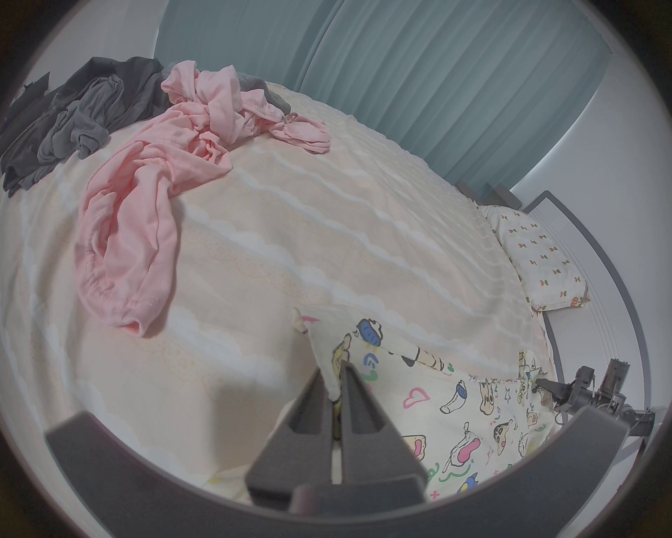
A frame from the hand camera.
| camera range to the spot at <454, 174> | 112.3 cm |
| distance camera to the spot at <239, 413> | 7.2 cm |
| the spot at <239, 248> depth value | 12.8 cm |
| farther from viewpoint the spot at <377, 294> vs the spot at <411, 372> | The spot at <377, 294> |
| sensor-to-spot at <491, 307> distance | 26.0 cm |
